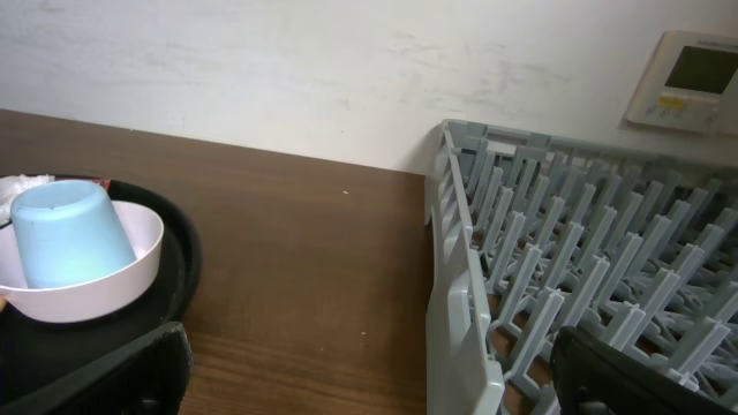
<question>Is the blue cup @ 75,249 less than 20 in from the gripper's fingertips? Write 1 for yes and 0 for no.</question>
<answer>1</answer>
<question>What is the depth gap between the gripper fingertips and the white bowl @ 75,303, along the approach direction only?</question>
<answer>0.137 m.</answer>
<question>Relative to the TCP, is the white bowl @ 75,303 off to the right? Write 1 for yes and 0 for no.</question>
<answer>0</answer>
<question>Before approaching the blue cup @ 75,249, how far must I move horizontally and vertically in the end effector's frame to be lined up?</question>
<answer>Left 0.205 m, down 0.065 m.</answer>
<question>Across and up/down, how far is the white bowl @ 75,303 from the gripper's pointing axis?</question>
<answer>Left 0.207 m, down 0.101 m.</answer>
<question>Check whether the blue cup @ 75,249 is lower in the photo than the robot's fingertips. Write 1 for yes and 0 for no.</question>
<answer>0.</answer>
